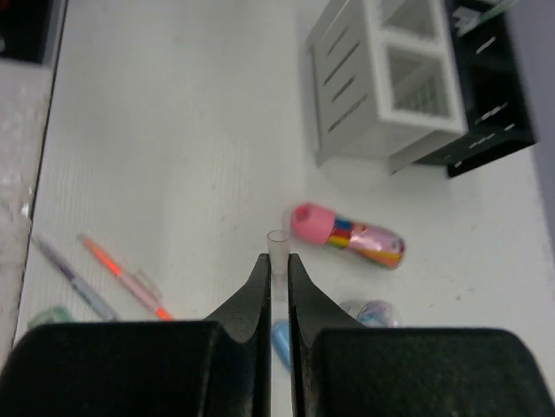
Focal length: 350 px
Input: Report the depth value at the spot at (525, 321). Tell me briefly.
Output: I'd say 48.5 centimetres.
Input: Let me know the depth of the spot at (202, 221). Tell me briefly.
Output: Depth: 36.6 centimetres.
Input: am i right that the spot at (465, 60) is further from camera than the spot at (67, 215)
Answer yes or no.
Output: yes
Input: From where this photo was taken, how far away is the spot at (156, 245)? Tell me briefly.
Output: The depth is 34.5 centimetres.
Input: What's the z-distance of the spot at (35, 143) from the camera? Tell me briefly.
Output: About 32.7 centimetres from the camera.
